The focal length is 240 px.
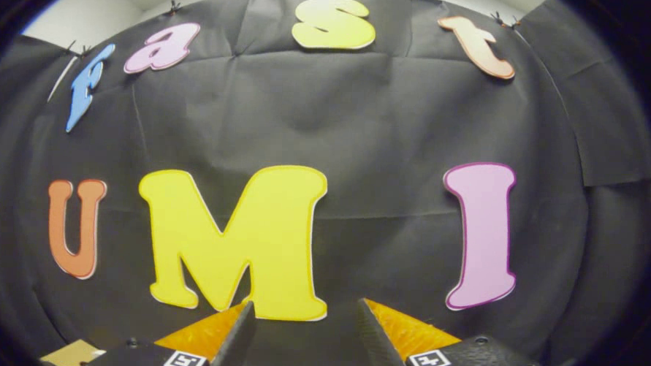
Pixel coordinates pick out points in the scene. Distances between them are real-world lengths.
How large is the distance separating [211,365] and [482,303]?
1.463 ft

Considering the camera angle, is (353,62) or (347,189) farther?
(353,62)

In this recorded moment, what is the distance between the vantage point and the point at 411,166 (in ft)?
1.22

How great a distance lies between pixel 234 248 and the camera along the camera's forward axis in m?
0.33

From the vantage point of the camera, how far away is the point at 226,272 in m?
0.32

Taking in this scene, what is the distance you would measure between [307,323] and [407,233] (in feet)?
0.77

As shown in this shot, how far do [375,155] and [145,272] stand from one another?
1.588 feet

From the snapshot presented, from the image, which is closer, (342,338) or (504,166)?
(342,338)

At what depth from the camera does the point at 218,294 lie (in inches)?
12.49

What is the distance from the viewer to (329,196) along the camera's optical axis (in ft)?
1.17

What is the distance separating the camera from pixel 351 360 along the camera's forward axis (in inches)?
11.83

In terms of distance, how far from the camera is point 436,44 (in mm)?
419

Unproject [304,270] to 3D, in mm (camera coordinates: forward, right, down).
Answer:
(332, -31, 150)

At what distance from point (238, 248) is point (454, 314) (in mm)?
396

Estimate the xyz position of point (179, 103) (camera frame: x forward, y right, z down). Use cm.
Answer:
(37.8, -28.6, -18.8)

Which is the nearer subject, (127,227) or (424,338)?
(424,338)

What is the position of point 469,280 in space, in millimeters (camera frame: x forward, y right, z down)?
(310, 249, 180)

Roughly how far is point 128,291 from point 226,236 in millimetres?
289

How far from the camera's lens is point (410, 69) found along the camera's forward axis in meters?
0.41

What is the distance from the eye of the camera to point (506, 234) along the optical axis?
1.043 ft

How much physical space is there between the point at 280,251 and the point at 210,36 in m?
0.59
